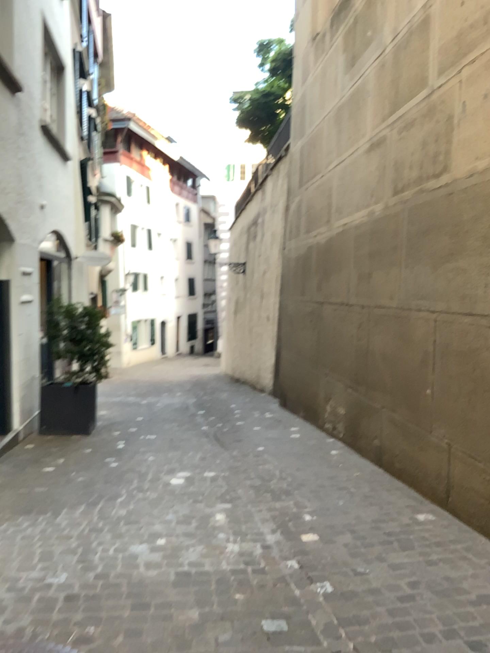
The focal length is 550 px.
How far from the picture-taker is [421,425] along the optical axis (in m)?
4.23

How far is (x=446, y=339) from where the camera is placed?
12.5ft

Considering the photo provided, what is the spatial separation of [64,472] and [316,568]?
252cm

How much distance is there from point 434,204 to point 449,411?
1516mm

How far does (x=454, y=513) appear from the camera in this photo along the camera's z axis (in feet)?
12.0

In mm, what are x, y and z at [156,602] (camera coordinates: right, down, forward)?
(-410, 1313, 2539)

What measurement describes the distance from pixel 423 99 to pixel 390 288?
1.57 meters

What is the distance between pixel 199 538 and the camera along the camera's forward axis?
3.29m

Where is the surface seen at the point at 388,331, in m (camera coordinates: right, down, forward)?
(1.30, 0.11, 4.93)

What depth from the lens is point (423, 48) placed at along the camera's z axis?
4344mm

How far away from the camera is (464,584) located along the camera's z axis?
2.70 meters

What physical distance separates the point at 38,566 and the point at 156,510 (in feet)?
3.31

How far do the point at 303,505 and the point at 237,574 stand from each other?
45.5 inches

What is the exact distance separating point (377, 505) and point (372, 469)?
103 cm

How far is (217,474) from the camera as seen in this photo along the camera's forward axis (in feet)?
15.3

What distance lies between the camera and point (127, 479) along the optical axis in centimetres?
443

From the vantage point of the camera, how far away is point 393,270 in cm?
482

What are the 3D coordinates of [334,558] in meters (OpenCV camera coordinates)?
(0.50, 1.33, 3.04)
